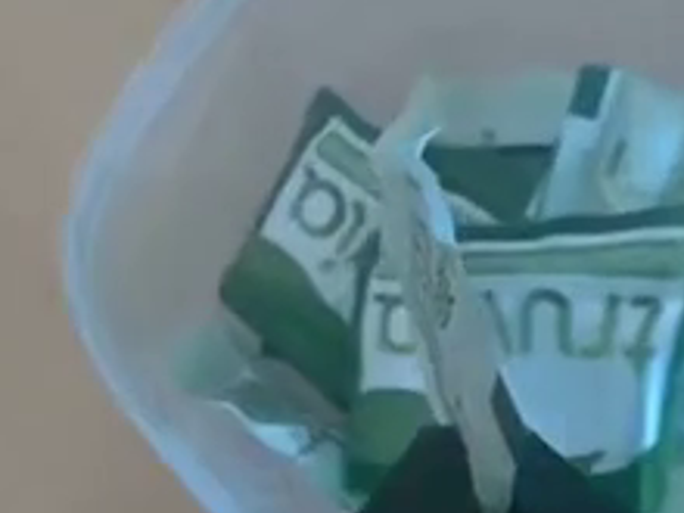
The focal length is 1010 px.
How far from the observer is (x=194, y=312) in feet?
0.557

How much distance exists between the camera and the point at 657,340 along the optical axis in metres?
0.127

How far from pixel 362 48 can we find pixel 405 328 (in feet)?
0.195

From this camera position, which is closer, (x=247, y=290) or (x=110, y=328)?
(x=247, y=290)

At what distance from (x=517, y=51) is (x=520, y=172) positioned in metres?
0.046

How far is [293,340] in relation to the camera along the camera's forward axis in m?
0.144

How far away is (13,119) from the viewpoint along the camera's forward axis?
0.588 feet

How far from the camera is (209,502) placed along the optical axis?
0.541 ft

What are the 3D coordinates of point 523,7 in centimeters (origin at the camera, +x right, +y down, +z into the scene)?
(3.1, -4.2, 17.3)

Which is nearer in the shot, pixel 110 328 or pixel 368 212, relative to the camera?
pixel 368 212

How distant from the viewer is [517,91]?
0.137m

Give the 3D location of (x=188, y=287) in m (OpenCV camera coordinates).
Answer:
(-0.026, 0.005, 0.171)

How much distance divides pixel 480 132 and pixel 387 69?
4.1cm

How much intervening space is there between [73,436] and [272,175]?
2.18 inches

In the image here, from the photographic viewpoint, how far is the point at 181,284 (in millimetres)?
171

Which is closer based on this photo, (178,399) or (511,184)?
(511,184)

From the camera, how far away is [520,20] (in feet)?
0.568

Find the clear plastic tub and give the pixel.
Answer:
(150, 138)
